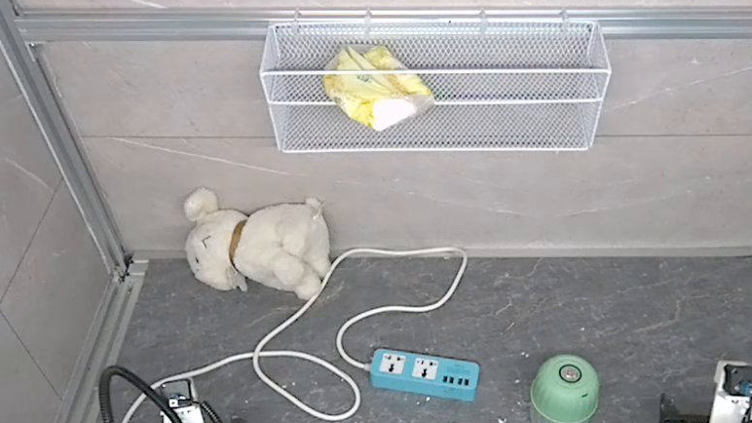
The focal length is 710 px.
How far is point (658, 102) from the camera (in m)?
1.05
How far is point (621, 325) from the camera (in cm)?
114.3
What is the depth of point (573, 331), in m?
1.13
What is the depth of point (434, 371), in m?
1.04
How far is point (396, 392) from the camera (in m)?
1.05
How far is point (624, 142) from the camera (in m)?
1.10
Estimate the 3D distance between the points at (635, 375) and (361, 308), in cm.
44.4
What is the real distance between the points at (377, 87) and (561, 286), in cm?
49.3
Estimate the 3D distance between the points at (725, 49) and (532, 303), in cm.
46.2
